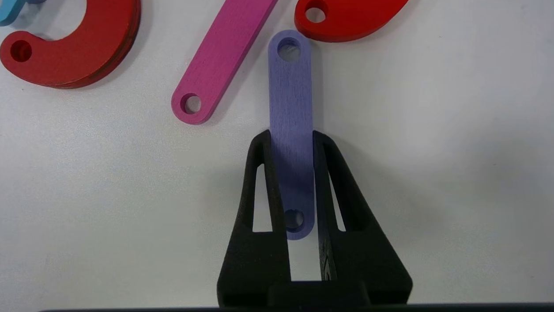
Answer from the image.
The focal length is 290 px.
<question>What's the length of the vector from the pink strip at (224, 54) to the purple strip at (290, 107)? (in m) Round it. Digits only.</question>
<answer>0.04</answer>
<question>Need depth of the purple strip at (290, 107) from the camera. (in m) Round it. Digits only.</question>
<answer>0.12</answer>
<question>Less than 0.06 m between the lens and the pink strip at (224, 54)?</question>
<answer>no</answer>
